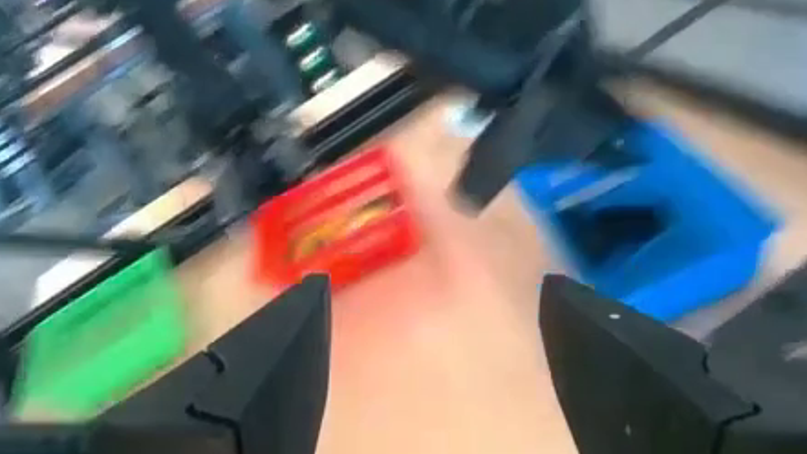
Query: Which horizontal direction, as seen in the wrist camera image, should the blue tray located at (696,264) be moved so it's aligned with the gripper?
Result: Left.
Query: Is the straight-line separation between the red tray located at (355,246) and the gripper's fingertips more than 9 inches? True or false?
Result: True.
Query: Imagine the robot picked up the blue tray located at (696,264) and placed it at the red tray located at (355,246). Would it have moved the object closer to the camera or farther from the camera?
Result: Farther.
